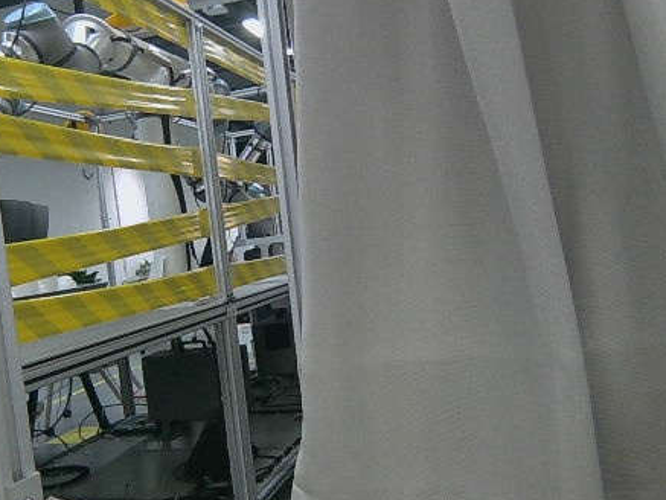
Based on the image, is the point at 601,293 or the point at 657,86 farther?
the point at 601,293

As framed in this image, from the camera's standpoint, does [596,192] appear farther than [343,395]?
No

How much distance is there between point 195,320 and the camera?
6.235ft

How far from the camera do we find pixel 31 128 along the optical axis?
4.530ft

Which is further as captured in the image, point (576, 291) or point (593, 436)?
point (576, 291)

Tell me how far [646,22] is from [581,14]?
0.097m

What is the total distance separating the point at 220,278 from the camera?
212.2 cm

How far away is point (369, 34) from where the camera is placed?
92.9cm

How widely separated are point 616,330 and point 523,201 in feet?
0.644

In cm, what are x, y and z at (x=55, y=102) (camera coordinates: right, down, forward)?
(-58.1, -30.8, 146.5)

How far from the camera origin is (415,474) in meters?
0.911

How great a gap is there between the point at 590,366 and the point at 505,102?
33.0 cm

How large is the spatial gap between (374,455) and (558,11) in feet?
1.928

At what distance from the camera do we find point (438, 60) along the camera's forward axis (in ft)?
2.965

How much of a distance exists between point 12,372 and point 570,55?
2.337 feet

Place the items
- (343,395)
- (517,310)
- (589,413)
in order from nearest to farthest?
(589,413) → (517,310) → (343,395)

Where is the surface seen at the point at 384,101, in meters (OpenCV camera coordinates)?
(0.066, -0.192, 0.930)

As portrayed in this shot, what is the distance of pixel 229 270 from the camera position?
2141mm

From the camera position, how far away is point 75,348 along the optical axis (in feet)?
4.665

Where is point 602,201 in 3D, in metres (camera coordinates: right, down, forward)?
(0.316, -0.056, 0.852)

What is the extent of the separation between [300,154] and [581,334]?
0.418 m

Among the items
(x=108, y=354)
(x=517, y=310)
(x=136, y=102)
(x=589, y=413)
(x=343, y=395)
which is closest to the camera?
(x=589, y=413)

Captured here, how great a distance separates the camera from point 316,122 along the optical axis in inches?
36.71
